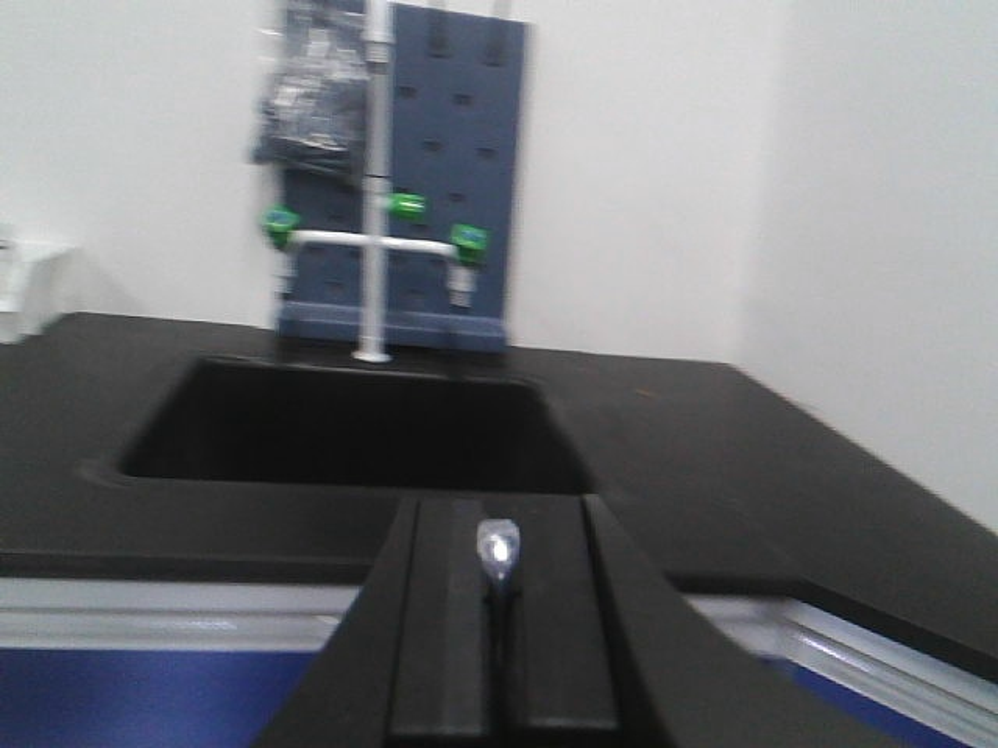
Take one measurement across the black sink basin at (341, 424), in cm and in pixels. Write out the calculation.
True size ~ 50.9 cm
Edge pixels: (155, 417), (560, 433)
Size in the image = sqrt((560 - 155)**2 + (433 - 417)**2) = 405 px
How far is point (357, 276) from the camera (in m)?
1.323
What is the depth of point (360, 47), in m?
1.206
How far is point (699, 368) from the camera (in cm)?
139.7
